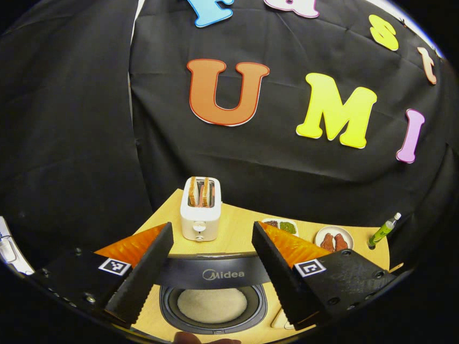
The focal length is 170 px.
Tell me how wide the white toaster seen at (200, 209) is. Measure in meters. 0.113 meters.
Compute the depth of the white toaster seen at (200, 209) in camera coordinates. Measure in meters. 0.441 meters.
